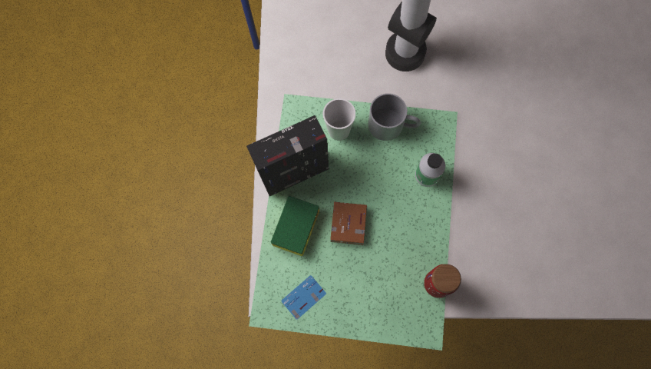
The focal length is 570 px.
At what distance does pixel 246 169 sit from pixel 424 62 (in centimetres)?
110.2

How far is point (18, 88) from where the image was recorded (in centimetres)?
243.1

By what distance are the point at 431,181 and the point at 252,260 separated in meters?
0.43

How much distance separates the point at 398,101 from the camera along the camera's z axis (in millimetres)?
1299

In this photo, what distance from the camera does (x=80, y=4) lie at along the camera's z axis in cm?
253.5

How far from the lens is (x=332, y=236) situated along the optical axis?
1256 mm

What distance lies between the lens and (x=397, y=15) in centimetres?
124.2

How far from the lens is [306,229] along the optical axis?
125.0 centimetres

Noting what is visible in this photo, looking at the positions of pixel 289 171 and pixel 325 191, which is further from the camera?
pixel 325 191

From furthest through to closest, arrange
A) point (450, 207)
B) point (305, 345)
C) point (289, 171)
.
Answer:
point (305, 345) > point (450, 207) > point (289, 171)

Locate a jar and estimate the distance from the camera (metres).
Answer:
(442, 280), 1.144 metres

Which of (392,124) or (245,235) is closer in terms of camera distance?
(392,124)

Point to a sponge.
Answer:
(295,226)

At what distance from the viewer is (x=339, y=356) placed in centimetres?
211.3

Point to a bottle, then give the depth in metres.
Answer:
(430, 169), 1.223 metres

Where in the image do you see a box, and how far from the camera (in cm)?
(291, 155), 112.4 cm

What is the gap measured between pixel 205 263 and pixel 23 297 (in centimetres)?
70.3

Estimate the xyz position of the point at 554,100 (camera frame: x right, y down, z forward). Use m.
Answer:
(0.545, -0.200, 1.364)

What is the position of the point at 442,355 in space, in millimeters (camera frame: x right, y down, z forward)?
(430, 628, 2107)

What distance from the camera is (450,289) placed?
1.14 metres

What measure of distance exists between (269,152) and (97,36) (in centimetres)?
172.6
